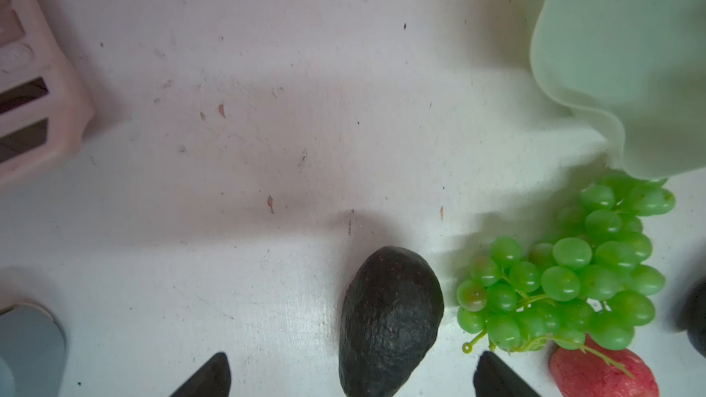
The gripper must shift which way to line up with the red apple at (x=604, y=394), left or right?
The answer is right.
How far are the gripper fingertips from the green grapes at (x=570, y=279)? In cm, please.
14.1 centimeters in a straight line.
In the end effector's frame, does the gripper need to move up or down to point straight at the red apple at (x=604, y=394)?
It's down.
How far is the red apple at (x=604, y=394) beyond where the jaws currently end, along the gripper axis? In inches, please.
About 1.9 inches, forward only.
